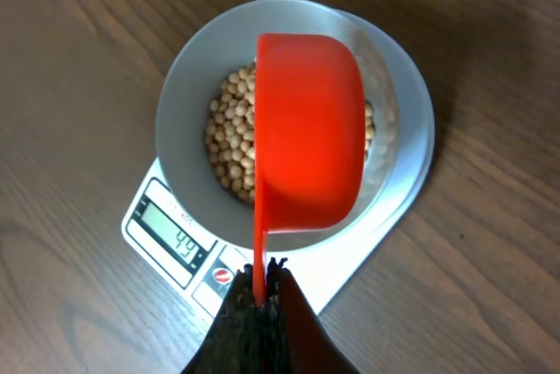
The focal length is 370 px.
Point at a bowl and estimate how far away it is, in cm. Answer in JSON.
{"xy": [216, 53], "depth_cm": 19.7}
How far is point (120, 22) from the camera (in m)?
0.303
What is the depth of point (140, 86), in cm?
29.7
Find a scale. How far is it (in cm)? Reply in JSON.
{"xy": [191, 258], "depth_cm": 26.4}
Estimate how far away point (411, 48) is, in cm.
22.7
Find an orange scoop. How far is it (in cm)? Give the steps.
Location: (310, 96)
Edges: (256, 169), (361, 170)
Span in the image = √((361 − 256)² + (170 − 169)²) = 105 px
Actual span ≈ 2.6 cm
Distance = focal length × actual span ÷ span in the image = 370 × 2.6 ÷ 105 = 9.2 cm
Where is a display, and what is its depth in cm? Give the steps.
Location: (158, 221)
Edges: (144, 210), (194, 255)
Span in the image = √((194 − 144)² + (255 − 210)²) = 67 px
Actual span ≈ 5.1 cm
Distance = focal length × actual span ÷ span in the image = 370 × 5.1 ÷ 67 = 28.2 cm
